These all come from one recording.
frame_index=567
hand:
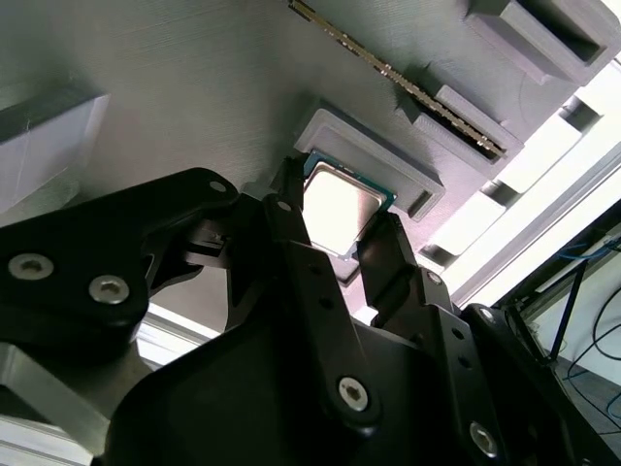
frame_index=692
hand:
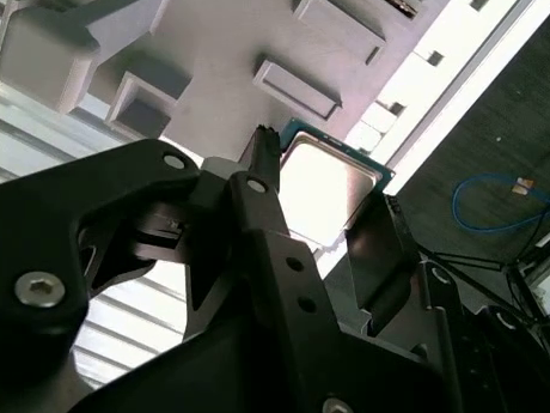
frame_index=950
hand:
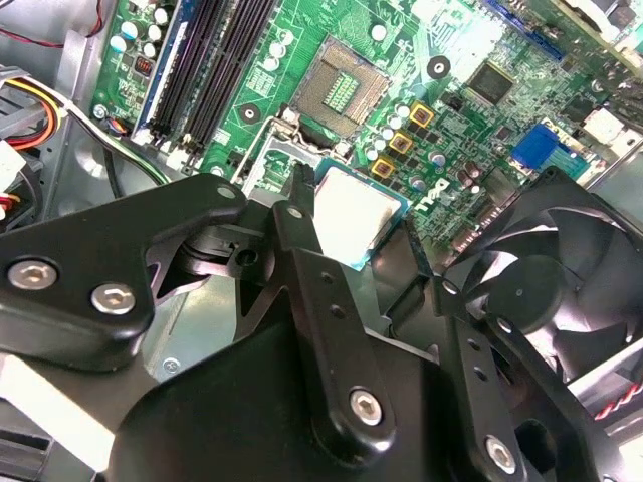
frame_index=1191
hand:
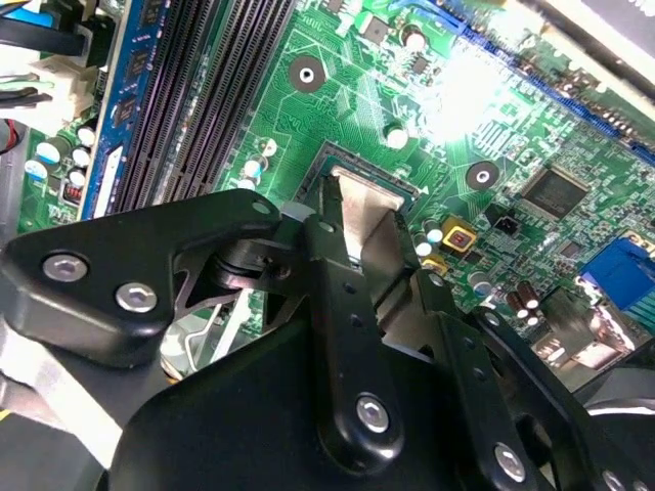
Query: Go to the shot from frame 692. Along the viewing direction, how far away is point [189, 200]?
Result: 4.3 inches
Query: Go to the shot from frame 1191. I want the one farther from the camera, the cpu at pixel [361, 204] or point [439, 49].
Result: The cpu at pixel [361, 204]
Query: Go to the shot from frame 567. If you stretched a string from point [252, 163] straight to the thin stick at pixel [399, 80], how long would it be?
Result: 2.6 inches
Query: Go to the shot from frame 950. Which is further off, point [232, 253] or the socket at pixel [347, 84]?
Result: The socket at pixel [347, 84]
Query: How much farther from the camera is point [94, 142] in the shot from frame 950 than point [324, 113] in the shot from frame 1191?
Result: 4.2 inches
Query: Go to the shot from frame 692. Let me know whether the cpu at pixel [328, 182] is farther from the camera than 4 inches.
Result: Yes
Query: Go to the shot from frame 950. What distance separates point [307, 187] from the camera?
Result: 5.3 inches
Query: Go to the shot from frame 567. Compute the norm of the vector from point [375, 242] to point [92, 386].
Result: 4.3 inches
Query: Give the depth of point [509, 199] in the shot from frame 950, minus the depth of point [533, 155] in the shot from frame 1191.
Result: 2.7 inches
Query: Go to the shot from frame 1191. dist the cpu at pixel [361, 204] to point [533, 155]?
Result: 2.6 inches
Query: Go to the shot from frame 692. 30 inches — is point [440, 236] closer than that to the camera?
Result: No
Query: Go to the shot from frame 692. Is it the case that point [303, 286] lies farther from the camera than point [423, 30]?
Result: No
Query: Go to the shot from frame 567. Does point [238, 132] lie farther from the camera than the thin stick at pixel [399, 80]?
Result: Yes
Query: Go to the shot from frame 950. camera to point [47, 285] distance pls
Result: 2.4 inches
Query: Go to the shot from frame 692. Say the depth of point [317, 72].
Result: 12.0 inches
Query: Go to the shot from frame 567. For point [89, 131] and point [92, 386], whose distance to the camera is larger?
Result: Point [89, 131]
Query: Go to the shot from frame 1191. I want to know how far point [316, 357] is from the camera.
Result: 3.0 inches
